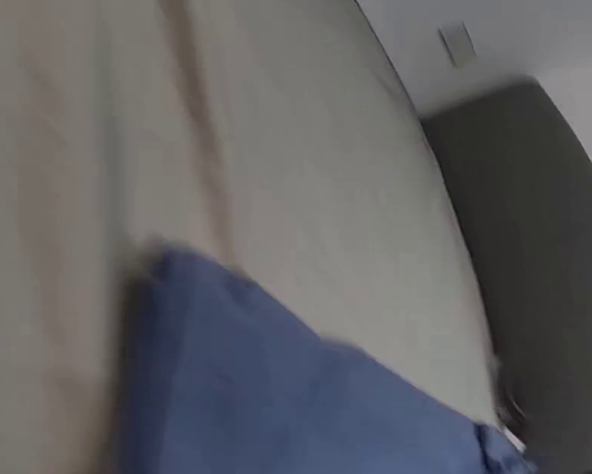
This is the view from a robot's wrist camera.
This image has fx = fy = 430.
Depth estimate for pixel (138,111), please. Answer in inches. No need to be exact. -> Around 6in.
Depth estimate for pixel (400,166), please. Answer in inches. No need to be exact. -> Around 28in.
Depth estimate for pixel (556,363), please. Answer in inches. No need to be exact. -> Around 37in.
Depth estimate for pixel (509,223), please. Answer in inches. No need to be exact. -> Around 48in.
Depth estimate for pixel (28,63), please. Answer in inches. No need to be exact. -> Around 5in.
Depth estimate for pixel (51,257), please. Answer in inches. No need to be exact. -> Around 4in.
